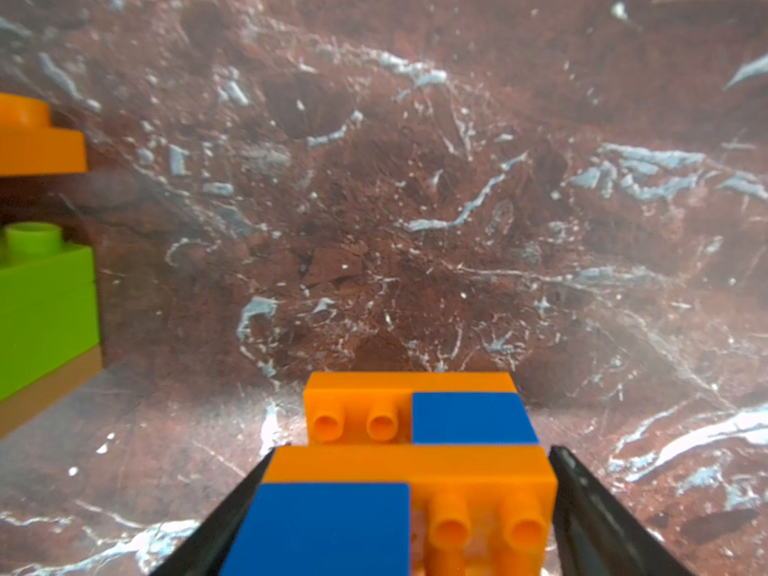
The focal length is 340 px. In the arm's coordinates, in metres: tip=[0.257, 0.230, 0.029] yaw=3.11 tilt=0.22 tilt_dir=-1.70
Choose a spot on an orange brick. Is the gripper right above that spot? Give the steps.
Orange brick: pixel (357, 405)
Going straight down, the gripper lands at: (419, 463)
Error right in the image ≈ -0.018 m
Error up in the image ≈ 0.013 m
Image right, in the arm's axes = (cos(yaw), sin(yaw)) = (cos(3.11), sin(3.11)) = (-1.000, 0.032)
Image up, in the arm's axes = (-sin(yaw), cos(yaw)) = (-0.032, -1.000)
Move = error right × image right + error up × image up = -0.018 × (-1.000, 0.032) + 0.013 × (-0.032, -1.000) = (0.018, -0.014) m
Target = tip + move = (0.257, 0.230) + (0.018, -0.014) = (0.275, 0.216) m
Length of the move = √(0.018² + (-0.014)²) = 0.023 m
Lined up (within 0.02 m)? 0.023 ≥ 0.02, so no
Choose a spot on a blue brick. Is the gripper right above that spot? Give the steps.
Blue brick: pixel (321, 529)
Going straight down, the gripper lands at: (419, 463)
Error right in the image ≈ -0.018 m
Error up in the image ≈ 0.013 m (measured in the arm's xy plane; from this camera angle, the point appears below the landing spot)
Image right, in the arm's axes = (cos(yaw), sin(yaw)) = (cos(3.11), sin(3.11)) = (-1.000, 0.032)
Image up, in the arm's axes = (-sin(yaw), cos(yaw)) = (-0.032, -1.000)
Move = error right × image right + error up × image up = -0.018 × (-1.000, 0.032) + 0.013 × (-0.032, -1.000) = (0.018, -0.014) m
Target = tip + move = (0.257, 0.230) + (0.018, -0.014) = (0.275, 0.216) m
Length of the move = √(0.018² + (-0.014)²) = 0.023 m
Lined up (within 0.02 m)? 0.023 ≥ 0.02, so no
